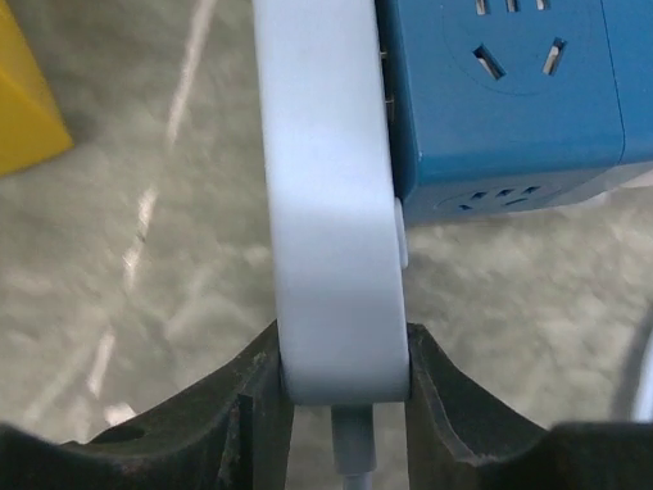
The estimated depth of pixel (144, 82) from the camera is 16 cm.
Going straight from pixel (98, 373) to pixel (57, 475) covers 12 cm.
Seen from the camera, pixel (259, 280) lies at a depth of 16 cm.
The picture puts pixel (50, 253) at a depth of 15 cm.
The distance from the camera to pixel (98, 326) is 15 cm.
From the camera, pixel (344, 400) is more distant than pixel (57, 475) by 7 cm.
